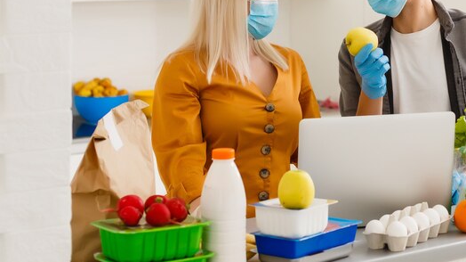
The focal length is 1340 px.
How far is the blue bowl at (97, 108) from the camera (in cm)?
532.4
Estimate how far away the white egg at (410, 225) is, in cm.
301.3
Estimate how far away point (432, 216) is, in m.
3.09
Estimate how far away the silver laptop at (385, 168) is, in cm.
317.3
